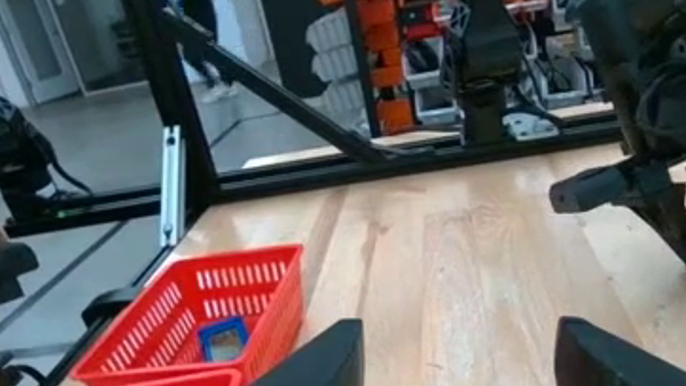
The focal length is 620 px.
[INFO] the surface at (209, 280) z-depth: 49.6 centimetres
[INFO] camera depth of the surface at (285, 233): 65.5 centimetres
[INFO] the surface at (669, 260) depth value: 43.7 centimetres
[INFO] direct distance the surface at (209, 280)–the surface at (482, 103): 38.6 centimetres
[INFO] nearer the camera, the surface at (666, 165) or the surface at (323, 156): The surface at (666, 165)
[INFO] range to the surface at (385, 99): 273.3 centimetres
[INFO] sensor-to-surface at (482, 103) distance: 71.2 centimetres
